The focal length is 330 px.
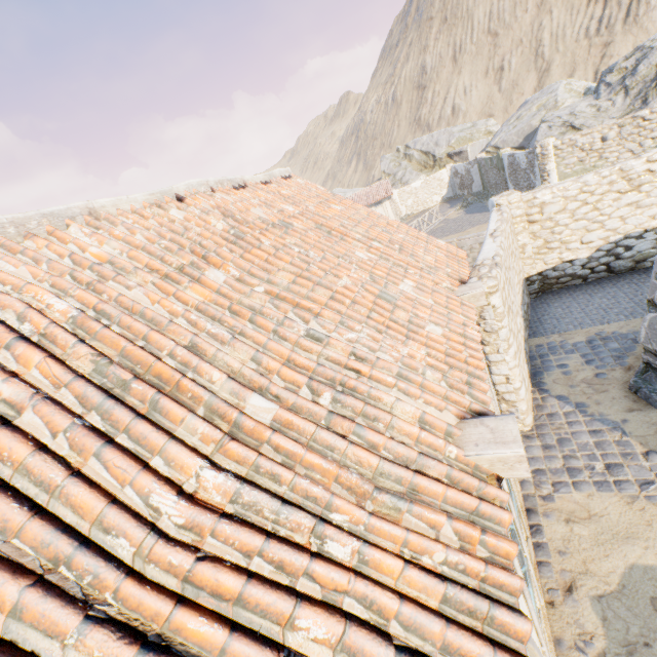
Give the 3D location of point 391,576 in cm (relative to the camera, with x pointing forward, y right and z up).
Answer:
(158, 30, -119)

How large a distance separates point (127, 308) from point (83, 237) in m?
1.12

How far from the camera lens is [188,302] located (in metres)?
2.69

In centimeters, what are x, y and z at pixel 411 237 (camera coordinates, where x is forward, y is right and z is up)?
(662, 167, 183)

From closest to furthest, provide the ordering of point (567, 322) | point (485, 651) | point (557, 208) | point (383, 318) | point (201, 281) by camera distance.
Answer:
point (485, 651)
point (201, 281)
point (383, 318)
point (567, 322)
point (557, 208)

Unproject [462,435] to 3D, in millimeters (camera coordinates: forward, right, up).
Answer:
(2514, 1025, -821)

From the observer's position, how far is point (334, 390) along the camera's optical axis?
242 cm

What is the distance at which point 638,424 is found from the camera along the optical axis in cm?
533

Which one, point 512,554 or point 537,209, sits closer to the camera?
point 512,554

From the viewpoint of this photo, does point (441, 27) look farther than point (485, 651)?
Yes

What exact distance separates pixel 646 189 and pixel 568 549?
907 cm

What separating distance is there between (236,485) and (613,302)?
1031cm

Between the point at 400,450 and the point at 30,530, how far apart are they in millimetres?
1887

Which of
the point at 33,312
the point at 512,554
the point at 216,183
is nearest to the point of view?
the point at 512,554

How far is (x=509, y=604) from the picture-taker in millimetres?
1673

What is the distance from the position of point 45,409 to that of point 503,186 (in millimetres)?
28135

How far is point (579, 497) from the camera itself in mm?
4746

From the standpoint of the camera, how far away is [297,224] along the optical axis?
193 inches

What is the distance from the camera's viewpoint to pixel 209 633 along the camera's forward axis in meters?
1.21

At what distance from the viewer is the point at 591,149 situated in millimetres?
15984

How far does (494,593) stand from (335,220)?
205 inches

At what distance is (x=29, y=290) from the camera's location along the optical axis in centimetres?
220

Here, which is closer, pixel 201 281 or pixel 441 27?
pixel 201 281
